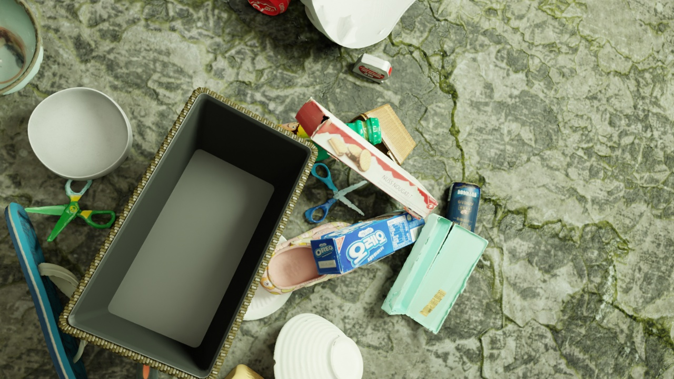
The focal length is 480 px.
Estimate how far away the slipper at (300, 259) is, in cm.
78.3
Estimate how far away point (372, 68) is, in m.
0.834
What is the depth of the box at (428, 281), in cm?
81.9
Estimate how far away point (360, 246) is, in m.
0.750
